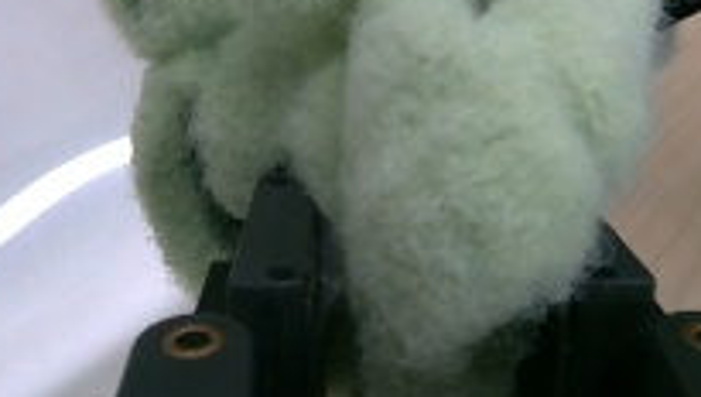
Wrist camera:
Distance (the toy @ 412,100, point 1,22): 8.3 in
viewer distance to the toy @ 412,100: 2.9 in
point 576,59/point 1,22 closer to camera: Point 576,59
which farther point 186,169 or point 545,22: Point 186,169
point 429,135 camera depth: 2.8 in
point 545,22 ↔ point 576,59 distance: 0.2 in
